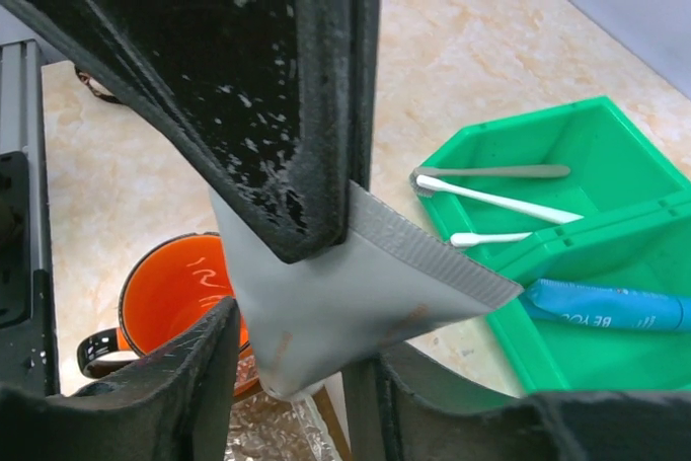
**Question:** If a visual-servo error is the orange mug located at (176, 283)'s pixel position minus the blue tube located at (558, 301)'s, does the x part of that error point right or left?
**Answer:** left

**Question:** If the gripper's shell got scuffed by the orange mug located at (176, 283), which side, left or right in the camera's view, would the scuff most likely be on?
**Answer:** left

**Question:** Of the gripper's left or right sides in the wrist camera view, which one has the blue tube located at (558, 301)?
**Answer:** right

